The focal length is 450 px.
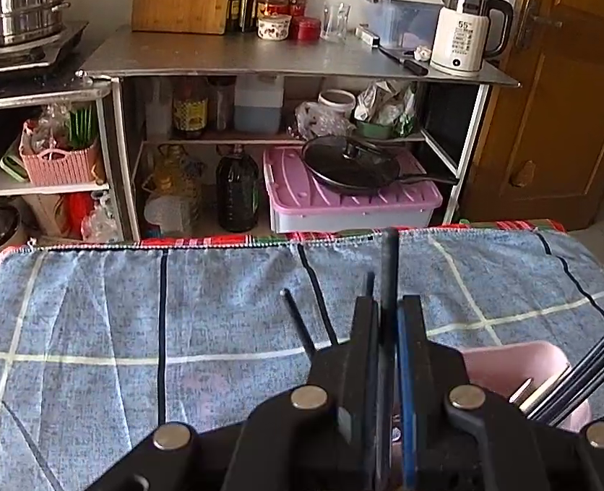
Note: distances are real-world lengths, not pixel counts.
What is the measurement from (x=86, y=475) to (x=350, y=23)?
1.45 m

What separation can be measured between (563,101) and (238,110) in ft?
3.70

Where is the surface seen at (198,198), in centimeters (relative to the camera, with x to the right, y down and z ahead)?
(-36.8, -15.7, 153.5)

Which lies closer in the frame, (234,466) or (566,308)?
(234,466)

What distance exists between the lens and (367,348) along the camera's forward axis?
0.10 meters

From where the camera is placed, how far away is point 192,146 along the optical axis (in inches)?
56.96

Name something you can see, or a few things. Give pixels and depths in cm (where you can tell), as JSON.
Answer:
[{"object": "pink utensil basket", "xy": [507, 366], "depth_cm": 25.3}, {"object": "wooden door", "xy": [594, 23], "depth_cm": 112.2}, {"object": "steamer pot", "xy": [23, 1]}, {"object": "blue plaid tablecloth", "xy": [139, 348], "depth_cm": 39.3}, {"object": "black chopstick", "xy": [389, 269], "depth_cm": 13.2}]

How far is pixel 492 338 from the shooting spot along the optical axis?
1.396 feet

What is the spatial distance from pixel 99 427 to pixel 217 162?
1299 mm

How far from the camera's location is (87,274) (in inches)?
17.66

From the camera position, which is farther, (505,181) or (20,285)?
(505,181)

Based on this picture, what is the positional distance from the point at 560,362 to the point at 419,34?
121.7 cm

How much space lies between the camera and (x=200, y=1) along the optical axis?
1180 millimetres

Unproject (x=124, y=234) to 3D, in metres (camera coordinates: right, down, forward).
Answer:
(-0.517, -0.020, 1.220)

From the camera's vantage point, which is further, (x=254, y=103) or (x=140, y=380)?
(x=254, y=103)

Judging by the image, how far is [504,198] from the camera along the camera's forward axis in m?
1.56

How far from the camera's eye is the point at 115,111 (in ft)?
3.25

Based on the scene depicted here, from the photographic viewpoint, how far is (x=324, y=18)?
1.24m
